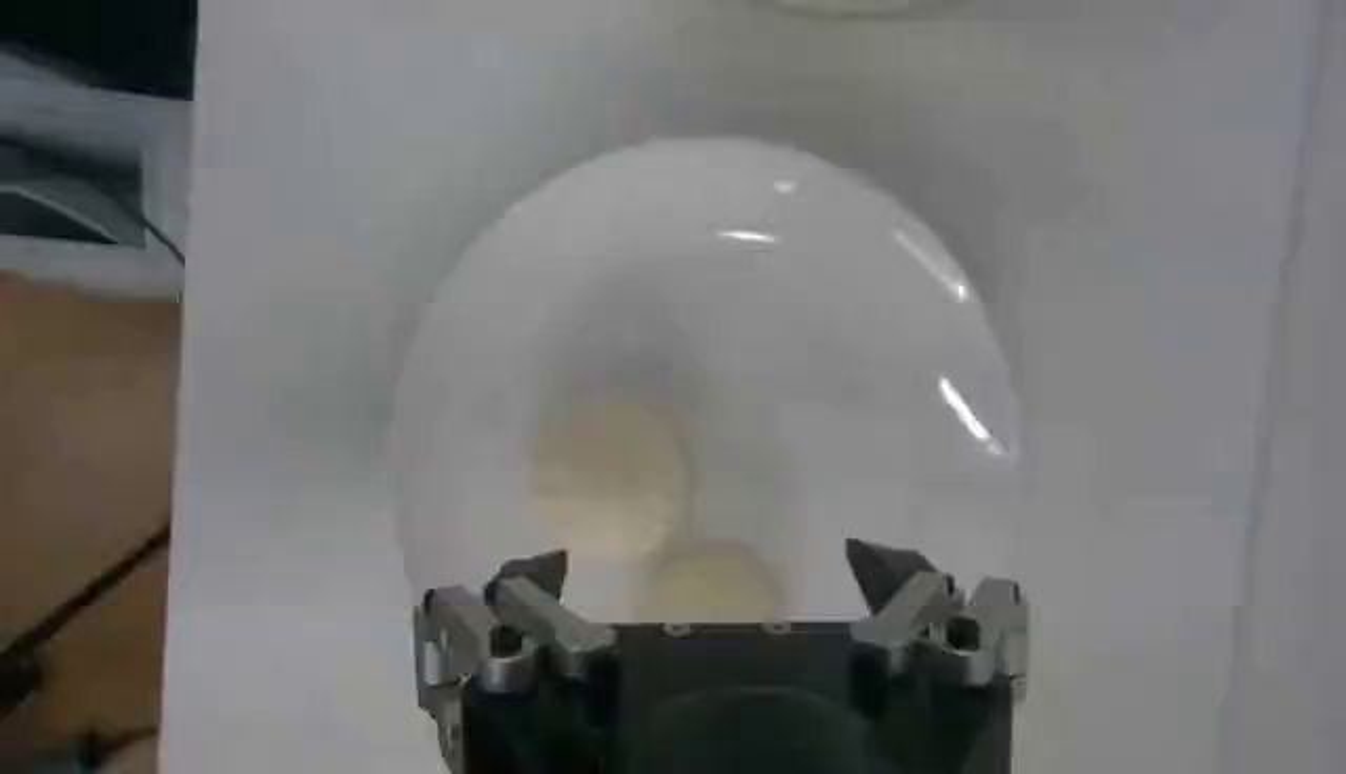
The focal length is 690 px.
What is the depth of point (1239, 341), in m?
0.396
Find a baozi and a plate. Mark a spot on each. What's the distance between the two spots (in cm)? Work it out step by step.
Baozi: pixel (714, 587), depth: about 35.4 cm
Plate: pixel (842, 339), depth: about 35.4 cm
Difference across the image: about 14.4 cm
Depth difference = 35.4 - 35.4 = 0.0 cm
Straight-line distance = sqrt(difference across the image^2 + depth difference^2) = sqrt(14.4^2 + 0.0^2) = 14.4 cm
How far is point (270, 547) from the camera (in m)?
0.326
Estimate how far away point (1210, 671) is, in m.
0.406
